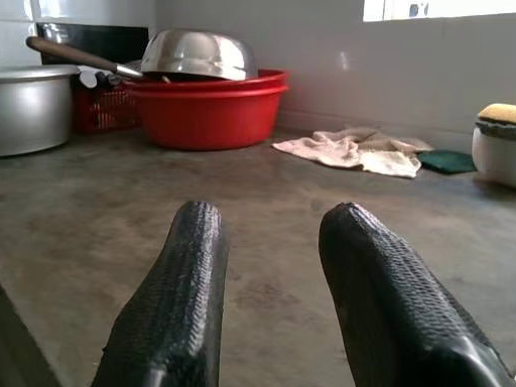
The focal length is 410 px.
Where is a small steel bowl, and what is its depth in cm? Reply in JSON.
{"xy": [201, 53], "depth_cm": 61.7}
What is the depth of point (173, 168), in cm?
53.5
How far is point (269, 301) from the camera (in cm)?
26.2
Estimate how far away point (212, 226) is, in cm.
9.0
